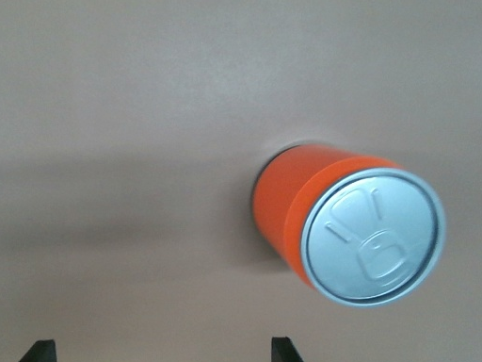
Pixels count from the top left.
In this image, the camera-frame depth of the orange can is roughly 15.8 inches.
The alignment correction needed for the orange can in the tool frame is 7.7 inches right and 0.7 inches up.
